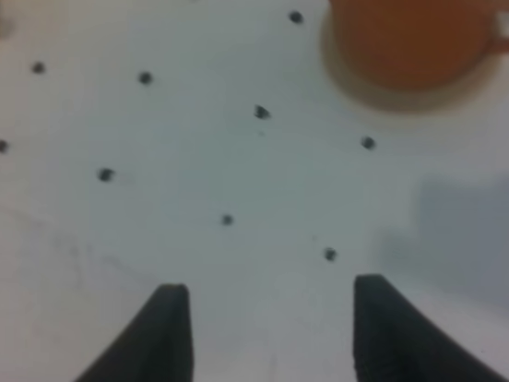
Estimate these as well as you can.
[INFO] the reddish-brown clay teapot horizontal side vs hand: right
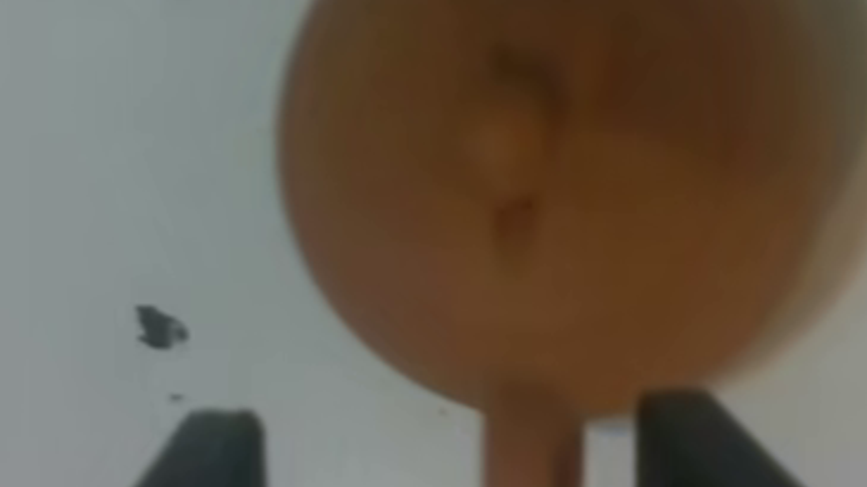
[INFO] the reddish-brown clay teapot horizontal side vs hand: right
